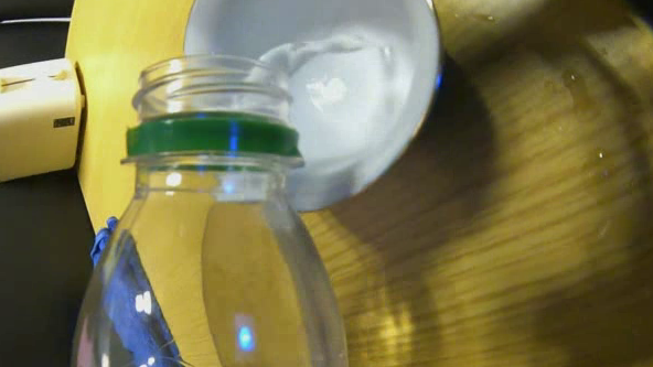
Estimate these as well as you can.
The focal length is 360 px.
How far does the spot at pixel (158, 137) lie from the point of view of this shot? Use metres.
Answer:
0.065 m.
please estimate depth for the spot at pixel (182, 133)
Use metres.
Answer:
0.066 m.
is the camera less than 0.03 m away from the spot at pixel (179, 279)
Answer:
No.
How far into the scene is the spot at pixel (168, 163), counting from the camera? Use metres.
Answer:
0.067 m.
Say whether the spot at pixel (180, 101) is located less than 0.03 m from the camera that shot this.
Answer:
No.
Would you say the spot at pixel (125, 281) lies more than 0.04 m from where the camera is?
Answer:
Yes.
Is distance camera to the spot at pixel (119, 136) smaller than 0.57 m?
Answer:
Yes.
